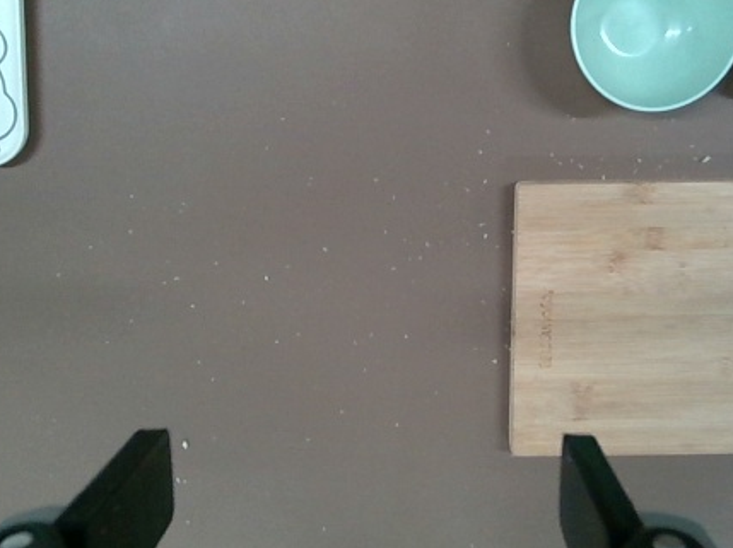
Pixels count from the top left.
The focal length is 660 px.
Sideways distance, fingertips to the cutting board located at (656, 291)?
20.7 cm right

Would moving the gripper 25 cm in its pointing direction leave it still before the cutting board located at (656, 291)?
yes

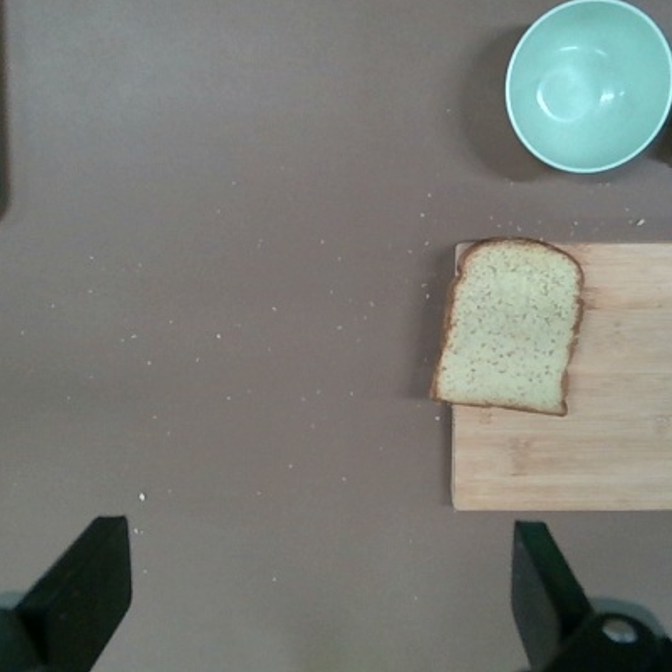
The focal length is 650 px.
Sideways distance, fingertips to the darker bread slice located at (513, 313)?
12.8 cm right

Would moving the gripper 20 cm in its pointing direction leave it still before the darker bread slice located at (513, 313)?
yes

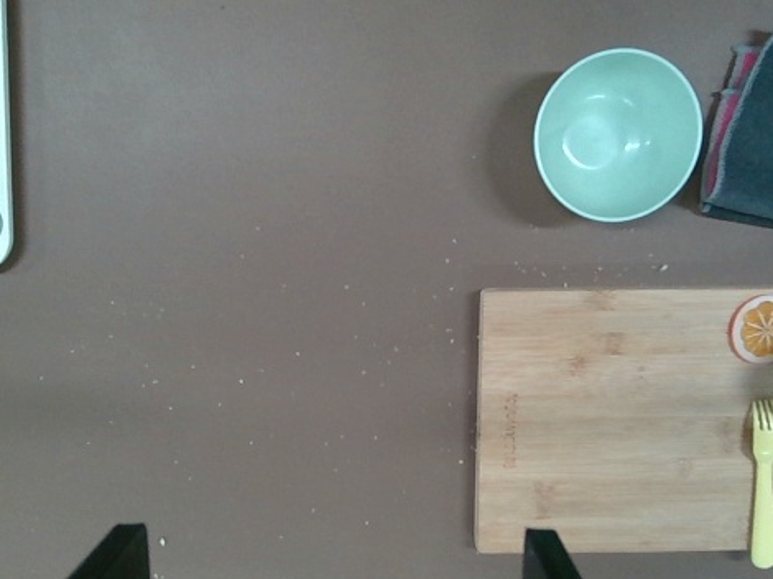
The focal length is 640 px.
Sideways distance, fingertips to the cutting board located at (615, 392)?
20.7 cm right

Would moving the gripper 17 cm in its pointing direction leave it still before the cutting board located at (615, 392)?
yes

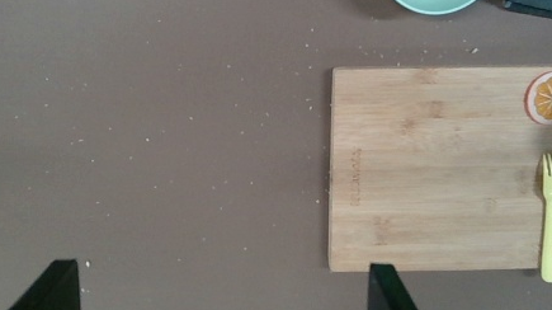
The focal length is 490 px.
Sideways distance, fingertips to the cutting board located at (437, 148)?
20.5 cm right

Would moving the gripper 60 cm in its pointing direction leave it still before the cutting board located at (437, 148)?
no

